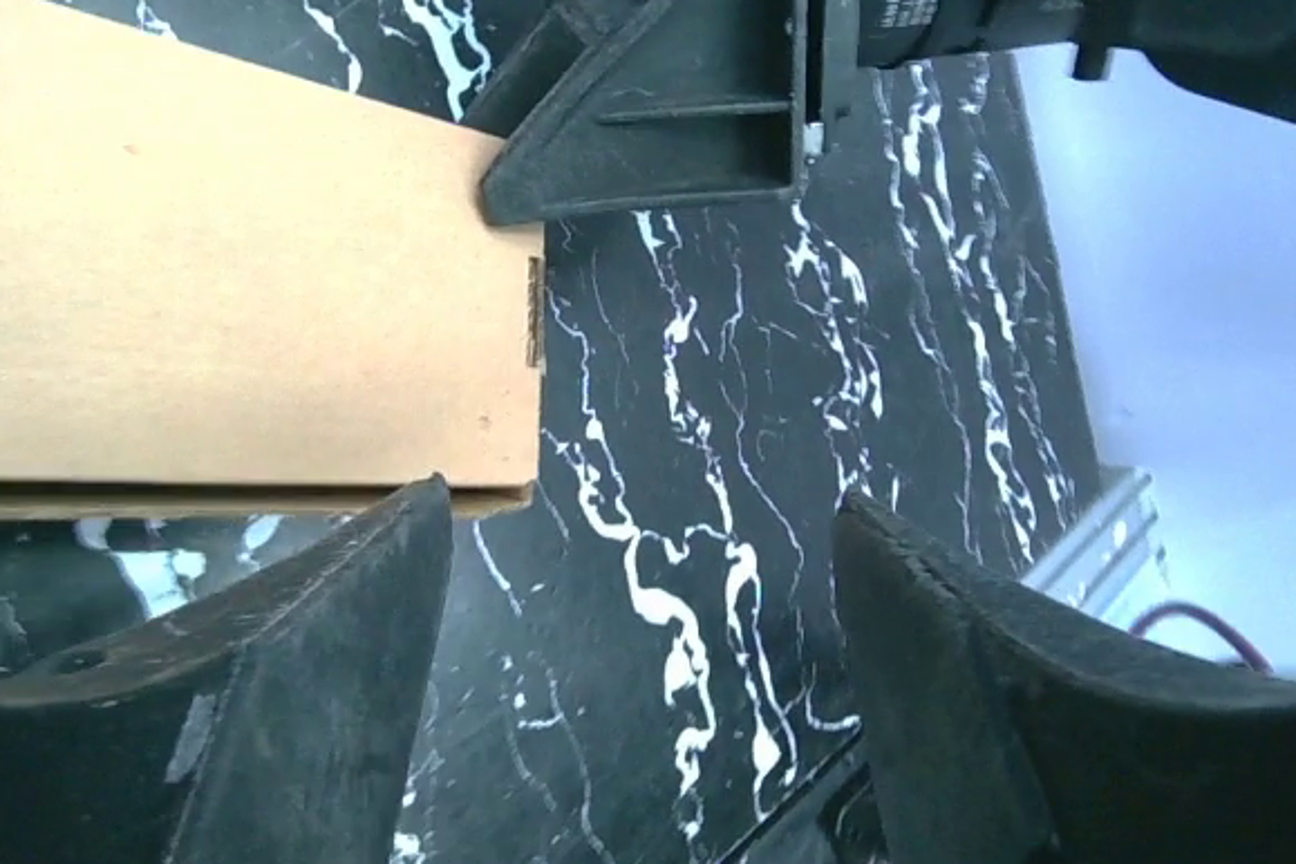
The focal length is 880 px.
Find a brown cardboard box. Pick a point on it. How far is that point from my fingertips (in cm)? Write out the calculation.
Where the fingertips would meet: pixel (635, 511), depth ≈ 14.9 cm
Brown cardboard box: pixel (238, 294), depth ≈ 18.5 cm
Ahead = object depth - fingertip depth = 18.5 - 14.9 = 3.6 cm
Right of the fingertips ≈ -8.5 cm
Down from the fingertips ≈ -4.1 cm
Straight-line distance = √(ahead² + right² + down²) = √(3.6² + (-8.5)² + (-4.1)²) = 10.1 cm
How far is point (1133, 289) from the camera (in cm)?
57.6
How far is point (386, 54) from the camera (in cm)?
26.6
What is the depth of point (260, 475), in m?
0.186
